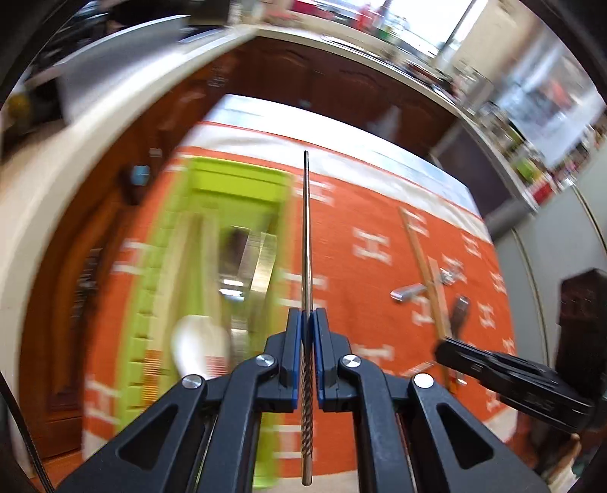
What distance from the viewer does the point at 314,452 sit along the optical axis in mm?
159

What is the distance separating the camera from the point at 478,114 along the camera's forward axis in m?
0.82

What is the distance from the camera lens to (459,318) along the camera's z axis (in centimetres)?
25.2

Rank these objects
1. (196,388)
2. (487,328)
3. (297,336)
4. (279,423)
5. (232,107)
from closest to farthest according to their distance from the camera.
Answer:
(196,388) → (297,336) → (279,423) → (487,328) → (232,107)

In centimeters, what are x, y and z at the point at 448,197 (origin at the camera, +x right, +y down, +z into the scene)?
(33.7, -13.8, 44.7)

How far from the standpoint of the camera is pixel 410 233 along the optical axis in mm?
331

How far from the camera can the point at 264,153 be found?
0.32 meters

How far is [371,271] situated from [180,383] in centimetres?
24.6

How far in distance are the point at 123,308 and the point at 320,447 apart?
22.5cm

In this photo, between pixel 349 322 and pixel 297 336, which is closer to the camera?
pixel 297 336

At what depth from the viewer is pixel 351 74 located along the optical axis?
789 mm

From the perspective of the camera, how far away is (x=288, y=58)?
731 millimetres

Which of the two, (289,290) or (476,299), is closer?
(289,290)

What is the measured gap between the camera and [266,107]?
402mm

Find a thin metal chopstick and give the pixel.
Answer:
[306, 243]

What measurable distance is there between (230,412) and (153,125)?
456mm

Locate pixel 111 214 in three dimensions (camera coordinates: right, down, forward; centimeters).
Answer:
(-29.3, -6.6, 26.6)

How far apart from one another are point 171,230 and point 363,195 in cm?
26.6
